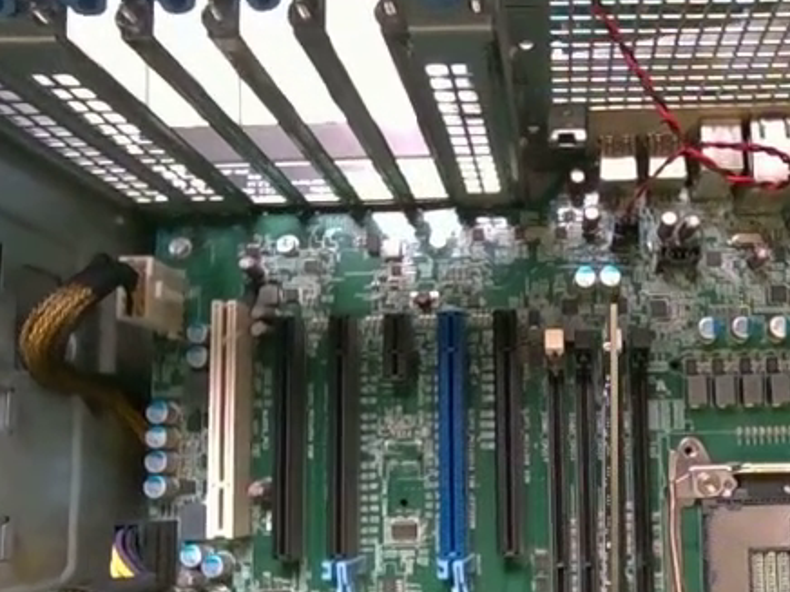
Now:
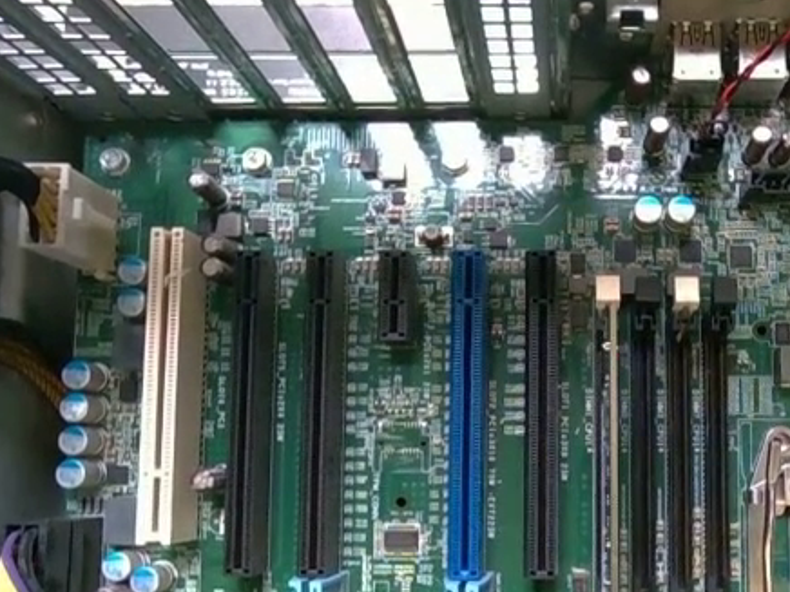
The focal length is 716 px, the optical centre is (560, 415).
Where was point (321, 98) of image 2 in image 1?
[335, 196]
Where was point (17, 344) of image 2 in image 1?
[113, 391]
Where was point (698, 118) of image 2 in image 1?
[624, 203]
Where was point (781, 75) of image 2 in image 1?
[681, 174]
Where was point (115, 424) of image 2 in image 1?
[184, 449]
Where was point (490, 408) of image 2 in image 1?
[469, 429]
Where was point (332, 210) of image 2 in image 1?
[346, 281]
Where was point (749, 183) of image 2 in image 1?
[660, 255]
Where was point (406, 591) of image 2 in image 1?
[409, 569]
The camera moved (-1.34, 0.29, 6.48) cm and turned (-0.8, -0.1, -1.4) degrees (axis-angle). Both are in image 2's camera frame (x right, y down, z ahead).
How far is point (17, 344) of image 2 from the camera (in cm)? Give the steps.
Match in image 1: (113, 391)
Lens distortion: too large to triangulate
Depth by eye ~ 18.9 cm
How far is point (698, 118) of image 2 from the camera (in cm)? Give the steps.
Match in image 1: (624, 203)
Lens distortion: small
Corrected for the turn = (624, 203) rotated by (0.8, 0.1, 1.4) degrees = (631, 194)
Shift in y = 194 - 118 = 76 px
Pixels from centre = 194 - 415 = -221 px
Depth = (focal length * move down - pixels from centre * move ahead) / shift = (716 * 0.29 - (-221) * 6.48) / 76 = (207.64 - (-1432.08)) / 76 = 1639.72 / 76 = 21.6 cm
